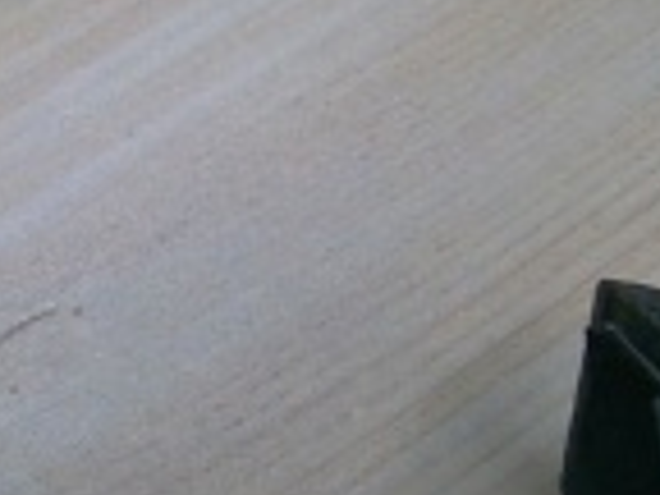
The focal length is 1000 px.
How far is the spot at (391, 162) from where the picture was taken? (in centimetres) Leave out the unit.

12.6

What's the camera's distance to the spot at (75, 478)? (in centimetres) Leave out the unit.

9.8

Which is closest to the camera between the spot at (593, 66) and the spot at (483, 291)?

spot at (483, 291)

The spot at (437, 254) — depth? (in centimetres) Leave out the unit.

12.1

need distance the spot at (391, 162) to the spot at (437, 254)
(in centimetres) Leave out the unit.

1.3

I'd like the distance from the camera to the spot at (437, 231). (in centimetres) Leave out the unit.

12.2

If you measured straight from the spot at (75, 478) to the spot at (451, 71) with a ruler, what would you get? (in centimetres) Leave out the unit.

7.1

